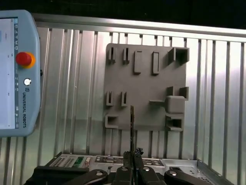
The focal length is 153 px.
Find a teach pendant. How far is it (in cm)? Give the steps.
Pixel: (15, 73)
Opposite edges: (20, 10), (20, 136)
Span in pixels = 136 - 10 = 126 px
Actual span ≈ 29.1 cm
Distance from the camera = focal length × actual span / span in pixels = 153 × 29.1 / 126 = 35.3 cm
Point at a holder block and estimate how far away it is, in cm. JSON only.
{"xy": [146, 85], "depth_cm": 38.8}
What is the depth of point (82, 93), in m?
0.39
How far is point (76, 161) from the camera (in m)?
0.33
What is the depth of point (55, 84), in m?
0.39
